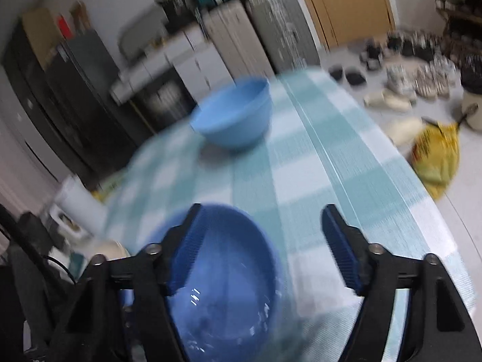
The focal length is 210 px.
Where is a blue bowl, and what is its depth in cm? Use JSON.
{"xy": [238, 102], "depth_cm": 44.8}
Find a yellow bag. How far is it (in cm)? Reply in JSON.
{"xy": [436, 149], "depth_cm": 49.1}
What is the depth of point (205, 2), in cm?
110.8
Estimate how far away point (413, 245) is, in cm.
16.1
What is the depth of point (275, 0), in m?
1.096
